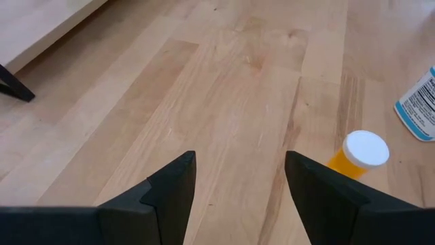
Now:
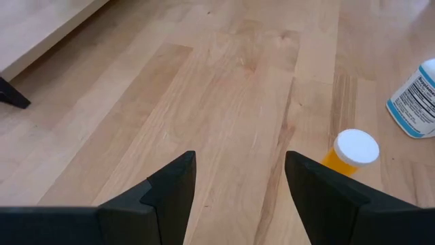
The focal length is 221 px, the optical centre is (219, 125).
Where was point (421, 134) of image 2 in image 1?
[430, 137]
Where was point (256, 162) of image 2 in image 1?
[261, 161]
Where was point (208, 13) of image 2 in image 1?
[214, 9]
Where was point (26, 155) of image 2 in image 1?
[30, 148]
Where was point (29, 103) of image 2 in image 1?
[34, 96]
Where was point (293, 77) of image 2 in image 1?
[300, 77]
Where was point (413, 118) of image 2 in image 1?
[422, 121]
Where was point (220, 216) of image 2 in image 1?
[224, 214]
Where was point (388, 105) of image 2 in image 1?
[396, 107]
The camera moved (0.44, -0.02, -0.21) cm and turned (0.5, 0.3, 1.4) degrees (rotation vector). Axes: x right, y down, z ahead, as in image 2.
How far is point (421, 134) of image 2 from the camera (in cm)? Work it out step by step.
Same point in image 1: (430, 137)
Lens distortion: small
With the camera's turn undone = (430, 137) rotated by (-0.5, -0.3, -1.4) degrees = (428, 134)
Parallax in x = 428 - 421 = 7 px, too small to triangulate
Depth ≈ 20.5 cm
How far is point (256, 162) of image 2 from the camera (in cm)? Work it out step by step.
Same point in image 1: (261, 161)
Lens distortion: small
With the camera's turn undone = (261, 161) rotated by (-0.5, -0.3, -1.4) degrees = (261, 162)
Parallax in x = 261 - 256 = 5 px, too small to triangulate
Depth ≈ 20.7 cm
